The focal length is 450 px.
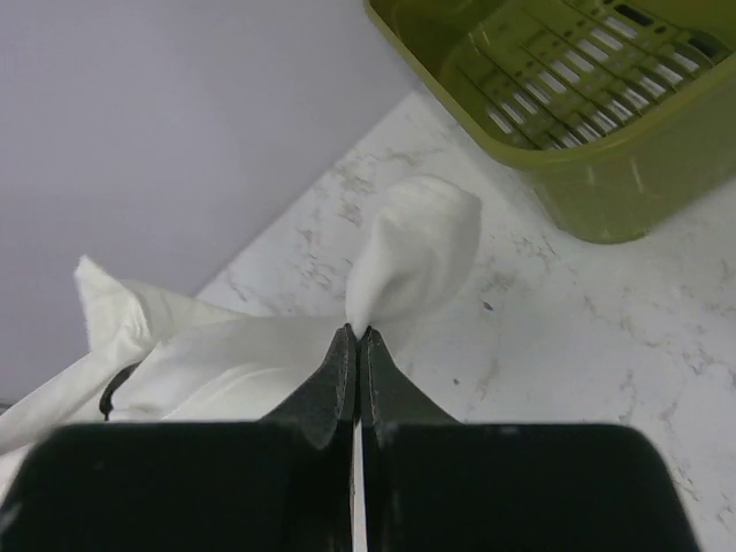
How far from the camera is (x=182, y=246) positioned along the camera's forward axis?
2.329 ft

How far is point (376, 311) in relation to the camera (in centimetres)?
15.5

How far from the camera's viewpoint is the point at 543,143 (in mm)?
447

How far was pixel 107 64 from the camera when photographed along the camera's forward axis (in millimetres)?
493

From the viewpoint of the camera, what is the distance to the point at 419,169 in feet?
1.865

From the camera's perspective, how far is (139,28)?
0.477m

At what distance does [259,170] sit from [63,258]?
318 millimetres

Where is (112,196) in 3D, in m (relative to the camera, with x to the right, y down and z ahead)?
(-0.347, -0.111, 0.609)

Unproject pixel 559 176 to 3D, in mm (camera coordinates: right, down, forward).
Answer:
(122, -64, 282)

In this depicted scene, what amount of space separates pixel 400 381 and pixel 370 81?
58.1 cm

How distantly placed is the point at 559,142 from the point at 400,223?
0.335 meters

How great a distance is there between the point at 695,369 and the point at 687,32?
304 millimetres

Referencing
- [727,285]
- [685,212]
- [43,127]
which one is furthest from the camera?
[43,127]

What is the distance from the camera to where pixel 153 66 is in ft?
1.667

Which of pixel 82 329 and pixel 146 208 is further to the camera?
pixel 82 329

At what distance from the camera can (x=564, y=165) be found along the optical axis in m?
0.262

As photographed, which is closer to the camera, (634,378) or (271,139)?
(634,378)
